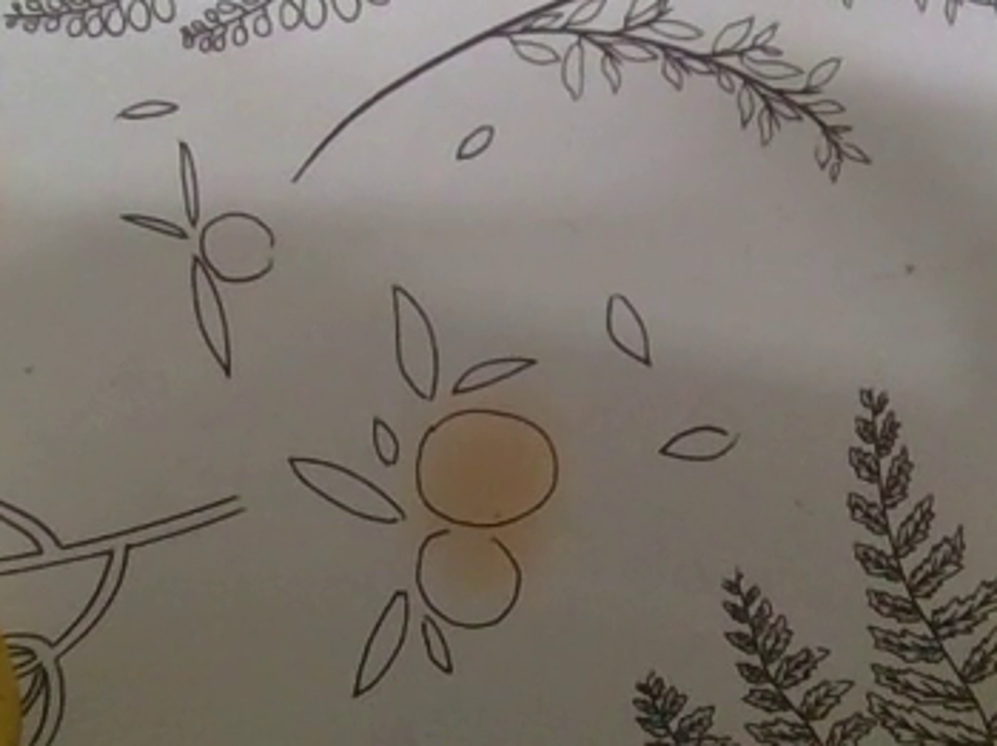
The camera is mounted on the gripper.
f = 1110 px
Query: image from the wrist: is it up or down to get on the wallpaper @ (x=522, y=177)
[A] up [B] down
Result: [A] up
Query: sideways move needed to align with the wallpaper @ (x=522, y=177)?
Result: Left by 4 mm.
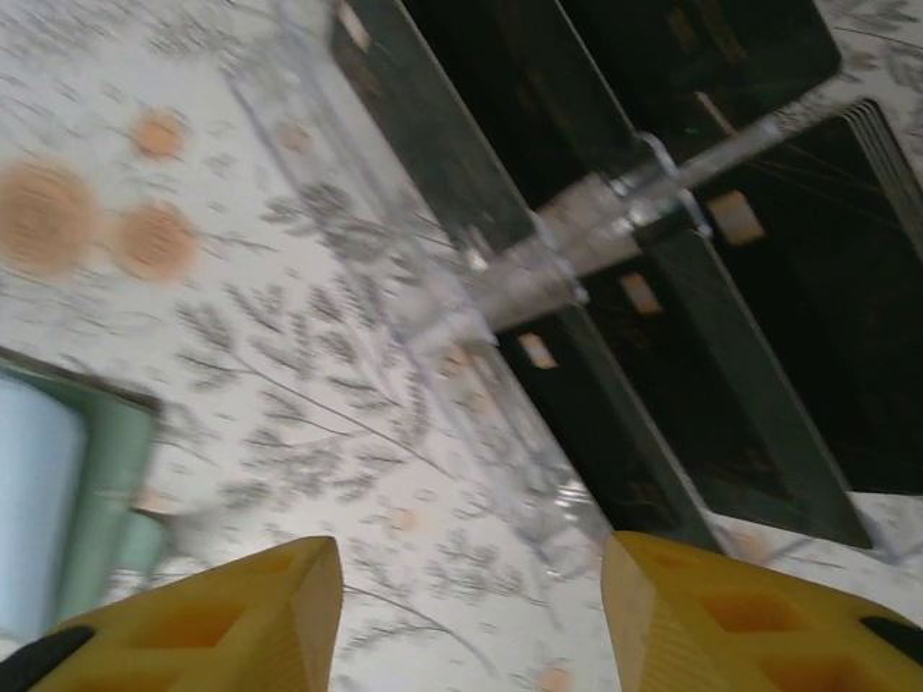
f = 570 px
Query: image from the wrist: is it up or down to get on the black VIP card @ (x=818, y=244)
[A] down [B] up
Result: [B] up
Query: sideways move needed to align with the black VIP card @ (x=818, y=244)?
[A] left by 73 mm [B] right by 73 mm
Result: [B] right by 73 mm
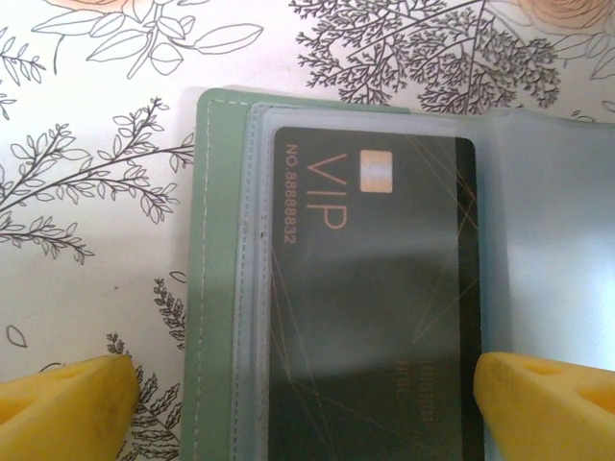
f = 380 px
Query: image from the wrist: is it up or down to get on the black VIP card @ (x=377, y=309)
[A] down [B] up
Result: [B] up
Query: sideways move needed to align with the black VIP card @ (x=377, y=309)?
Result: Right by 15 mm.
